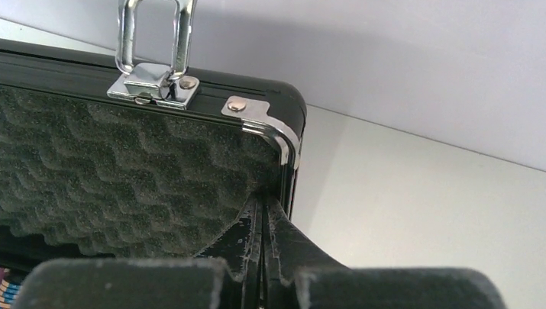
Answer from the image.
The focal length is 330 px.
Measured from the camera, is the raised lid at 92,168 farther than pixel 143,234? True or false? False.
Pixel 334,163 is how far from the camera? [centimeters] Around 35.1 centimeters.
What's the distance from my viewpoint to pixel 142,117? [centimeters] Around 13.2 centimeters.
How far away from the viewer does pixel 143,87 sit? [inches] Around 4.5 inches.
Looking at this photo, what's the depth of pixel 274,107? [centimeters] Around 11.7 centimeters.
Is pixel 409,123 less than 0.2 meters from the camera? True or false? False.
